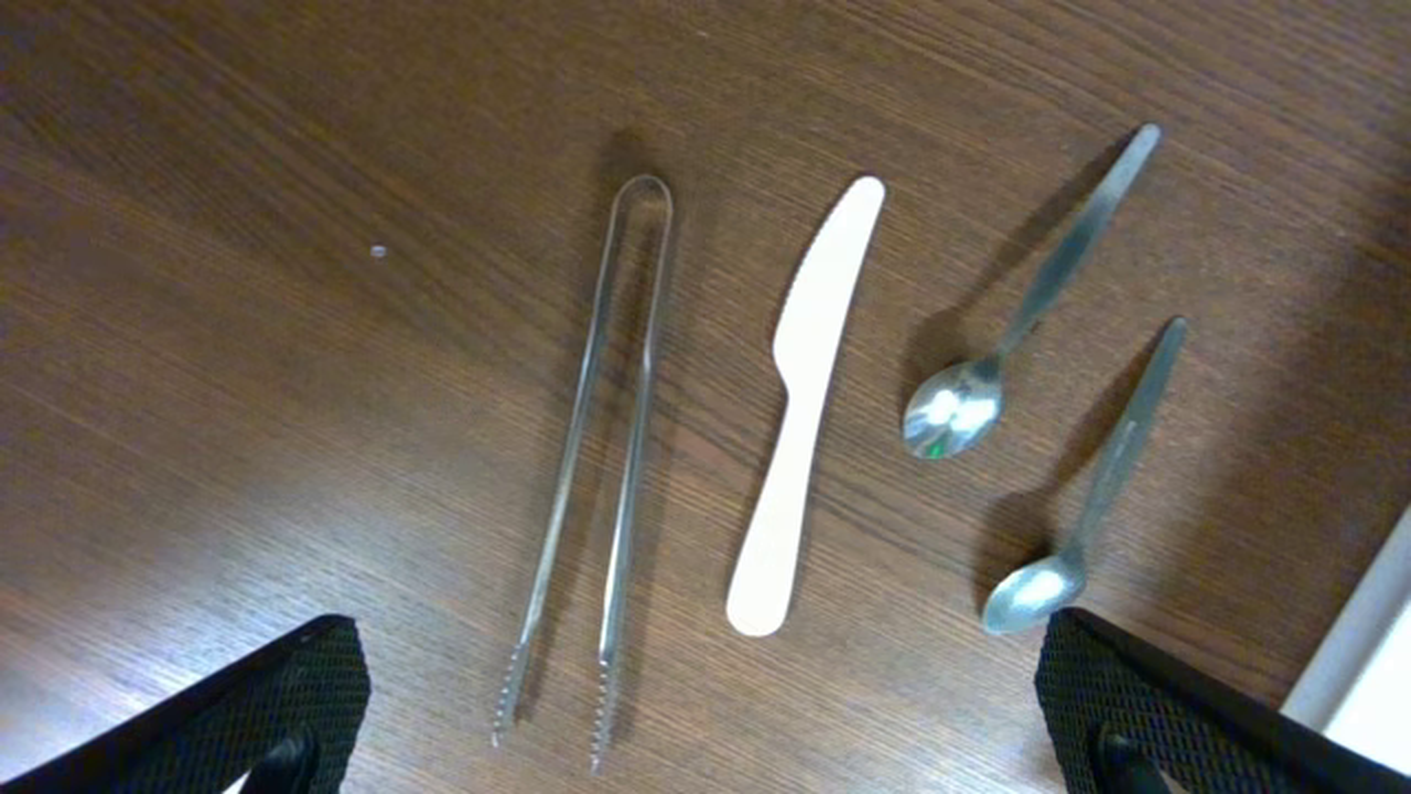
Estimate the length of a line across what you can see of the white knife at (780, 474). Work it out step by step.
Physical size ≈ 16.9 cm
Opposite edges: (743, 634), (847, 191)
Size in pixels = √((847 - 743)² + (634 - 191)²) = 455 px
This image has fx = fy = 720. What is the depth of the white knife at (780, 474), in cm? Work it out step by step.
Depth = focal length × physical size / size in pixels = 720 × 16.9 / 455 = 26.7 cm
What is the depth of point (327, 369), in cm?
28.3
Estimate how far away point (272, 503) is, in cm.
29.1
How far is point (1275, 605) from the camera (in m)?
0.263
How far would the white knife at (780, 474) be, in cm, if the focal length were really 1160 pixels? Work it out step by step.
Depth = focal length × physical size / size in pixels = 1160 × 16.9 / 455 = 43.1 cm
